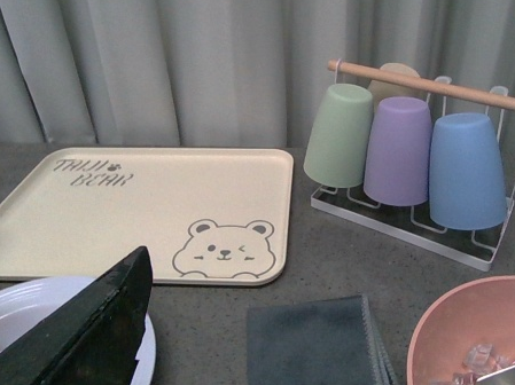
From the wrist cam's viewpoint, getting the tool on the grey cloth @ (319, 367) means going down.
The forward offset of the grey cloth from the gripper's fingertips along the gripper's axis is 17 cm.
